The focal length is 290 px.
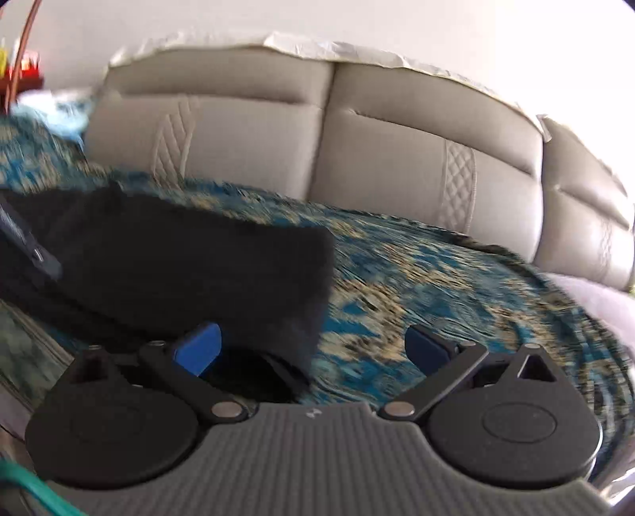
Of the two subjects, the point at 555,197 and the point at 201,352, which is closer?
the point at 201,352

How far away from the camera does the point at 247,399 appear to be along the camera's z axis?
17.0 cm

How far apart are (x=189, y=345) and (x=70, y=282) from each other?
0.600ft

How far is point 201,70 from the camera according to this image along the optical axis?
611mm

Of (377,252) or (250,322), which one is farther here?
(377,252)

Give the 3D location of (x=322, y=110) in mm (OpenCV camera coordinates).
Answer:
(23, -343, 661)

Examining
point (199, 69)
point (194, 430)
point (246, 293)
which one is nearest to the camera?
point (194, 430)

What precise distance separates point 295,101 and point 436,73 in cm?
37.4

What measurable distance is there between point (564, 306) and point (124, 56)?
1.195m

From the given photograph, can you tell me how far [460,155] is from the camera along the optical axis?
62.4 cm

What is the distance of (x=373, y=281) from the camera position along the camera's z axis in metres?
0.318

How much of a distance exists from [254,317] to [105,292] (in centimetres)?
12.2

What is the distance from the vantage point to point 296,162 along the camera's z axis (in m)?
0.633

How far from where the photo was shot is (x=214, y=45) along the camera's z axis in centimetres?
59.9

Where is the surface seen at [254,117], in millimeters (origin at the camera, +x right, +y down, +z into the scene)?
(-133, -309, 619)

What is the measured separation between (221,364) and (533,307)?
1.322ft

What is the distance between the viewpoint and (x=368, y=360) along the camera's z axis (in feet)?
0.720

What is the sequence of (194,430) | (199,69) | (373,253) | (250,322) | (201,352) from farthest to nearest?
(199,69), (373,253), (250,322), (201,352), (194,430)

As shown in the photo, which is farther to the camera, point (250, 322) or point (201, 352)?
point (250, 322)

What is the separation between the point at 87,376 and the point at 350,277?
0.275 metres

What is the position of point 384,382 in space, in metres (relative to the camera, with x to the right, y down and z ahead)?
(0.053, 0.097, 0.202)

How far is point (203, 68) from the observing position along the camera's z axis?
610 mm

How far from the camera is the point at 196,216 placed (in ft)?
1.039
